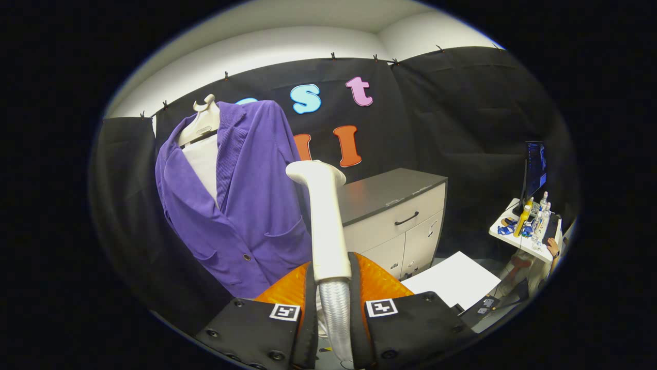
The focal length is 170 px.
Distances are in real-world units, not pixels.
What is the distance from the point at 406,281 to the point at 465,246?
92.3cm

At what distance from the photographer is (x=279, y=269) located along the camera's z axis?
1.336ft

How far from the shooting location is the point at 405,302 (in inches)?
2.23

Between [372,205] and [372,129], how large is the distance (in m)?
0.902

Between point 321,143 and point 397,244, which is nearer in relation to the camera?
point 397,244

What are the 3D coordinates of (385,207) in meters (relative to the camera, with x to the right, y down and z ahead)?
(0.184, 0.084, 0.520)

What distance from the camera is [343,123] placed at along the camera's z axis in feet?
3.727

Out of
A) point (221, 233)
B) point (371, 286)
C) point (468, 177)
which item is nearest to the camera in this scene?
point (371, 286)

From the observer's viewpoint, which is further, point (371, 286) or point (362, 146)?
point (362, 146)

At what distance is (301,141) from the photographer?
1.069 meters

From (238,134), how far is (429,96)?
1.419 meters

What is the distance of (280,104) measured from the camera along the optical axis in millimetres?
971

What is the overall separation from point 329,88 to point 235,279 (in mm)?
1356

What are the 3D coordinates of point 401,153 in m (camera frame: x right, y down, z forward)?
(0.607, -0.313, 1.311)

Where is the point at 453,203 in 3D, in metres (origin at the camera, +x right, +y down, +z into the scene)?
(1.041, 0.162, 1.119)

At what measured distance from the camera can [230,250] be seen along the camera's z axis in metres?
0.379

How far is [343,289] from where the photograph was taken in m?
0.089

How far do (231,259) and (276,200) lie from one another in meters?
0.246

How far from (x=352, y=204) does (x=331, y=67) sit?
48.00 inches

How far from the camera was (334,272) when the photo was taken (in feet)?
0.319

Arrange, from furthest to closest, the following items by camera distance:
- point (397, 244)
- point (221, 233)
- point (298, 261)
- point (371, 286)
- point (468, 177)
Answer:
point (468, 177), point (397, 244), point (298, 261), point (221, 233), point (371, 286)

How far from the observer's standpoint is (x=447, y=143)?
105.3 cm

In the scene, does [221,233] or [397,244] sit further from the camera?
[397,244]
